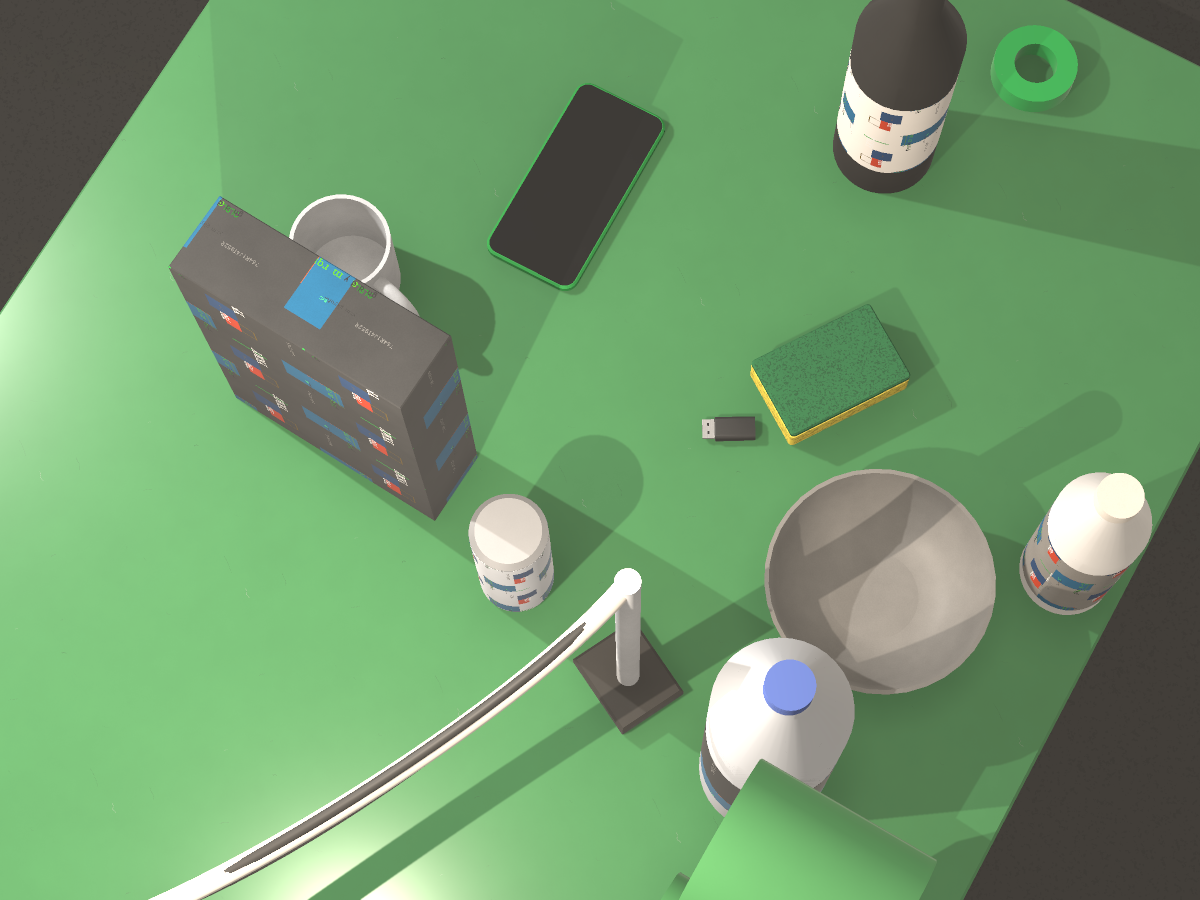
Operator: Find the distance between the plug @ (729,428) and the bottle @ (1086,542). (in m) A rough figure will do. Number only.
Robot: 0.3
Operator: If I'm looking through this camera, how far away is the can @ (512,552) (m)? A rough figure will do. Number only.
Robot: 1.6
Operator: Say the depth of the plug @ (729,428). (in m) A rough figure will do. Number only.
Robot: 1.8
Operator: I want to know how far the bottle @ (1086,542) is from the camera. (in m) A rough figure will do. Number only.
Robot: 1.6
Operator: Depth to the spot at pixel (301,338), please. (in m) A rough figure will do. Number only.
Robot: 1.5
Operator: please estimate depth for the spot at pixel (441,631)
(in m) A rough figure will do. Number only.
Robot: 1.7
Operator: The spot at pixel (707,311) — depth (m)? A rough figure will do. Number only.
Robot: 1.8
